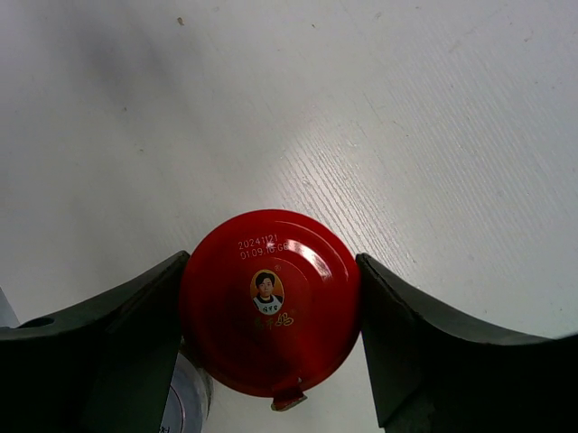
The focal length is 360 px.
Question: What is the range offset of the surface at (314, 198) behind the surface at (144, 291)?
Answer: 16.2 cm

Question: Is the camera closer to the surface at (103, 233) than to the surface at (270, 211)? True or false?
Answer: False

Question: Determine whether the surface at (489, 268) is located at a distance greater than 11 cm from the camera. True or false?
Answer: True

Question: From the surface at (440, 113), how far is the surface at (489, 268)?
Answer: 12.3 cm

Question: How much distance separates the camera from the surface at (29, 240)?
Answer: 25.0 cm

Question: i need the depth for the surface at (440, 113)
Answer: 26.9 cm

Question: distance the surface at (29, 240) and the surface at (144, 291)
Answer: 20.9 cm

